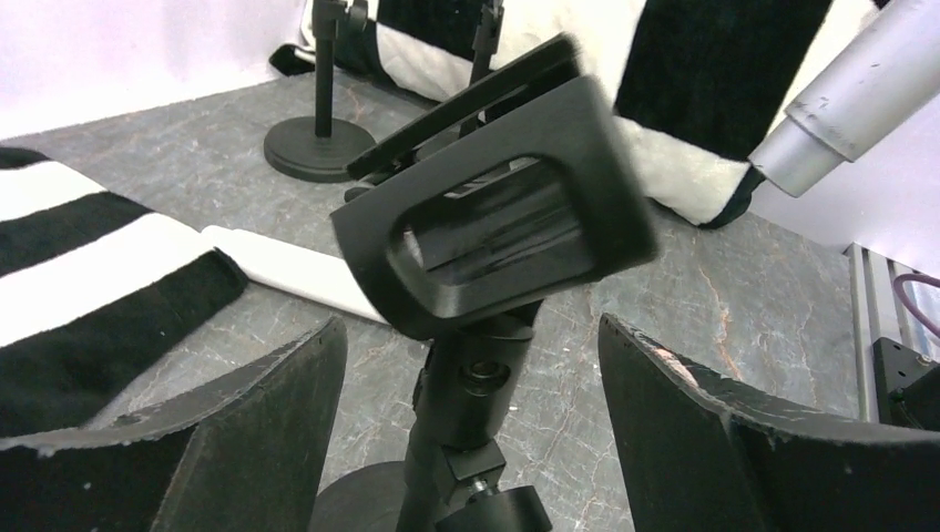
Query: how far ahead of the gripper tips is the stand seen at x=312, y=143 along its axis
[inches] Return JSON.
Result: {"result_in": 12}
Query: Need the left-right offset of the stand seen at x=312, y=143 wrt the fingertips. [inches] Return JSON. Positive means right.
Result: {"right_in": -6}
